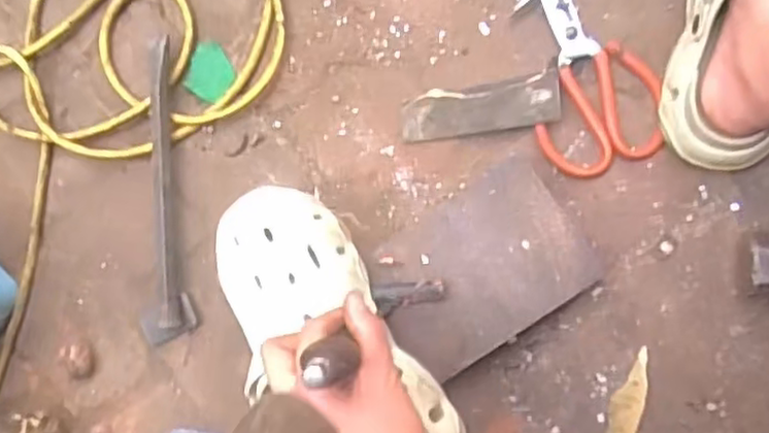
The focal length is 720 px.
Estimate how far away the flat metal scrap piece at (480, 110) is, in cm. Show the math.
Endpoints: (401, 123), (560, 93)
Real size ≈ 13.7 cm
Size in the image = sqrt((560 - 401)^2 + (123 - 93)^2) = 162 px
Depth = focal length * real size / size in the image = 720 * 13.7 / 162 = 60.9 cm
